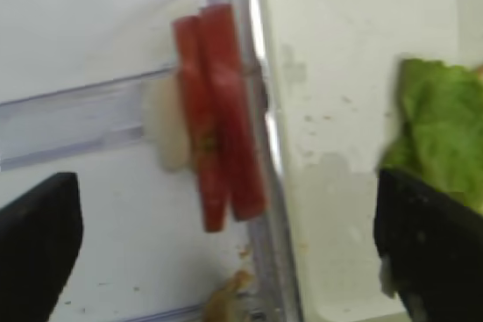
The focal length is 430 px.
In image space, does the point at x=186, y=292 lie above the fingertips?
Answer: No.
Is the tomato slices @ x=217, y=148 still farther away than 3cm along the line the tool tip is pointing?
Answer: Yes.
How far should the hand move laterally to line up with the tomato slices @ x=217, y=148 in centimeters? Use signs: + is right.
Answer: -0.4
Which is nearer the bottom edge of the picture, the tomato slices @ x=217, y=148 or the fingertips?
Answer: The fingertips.
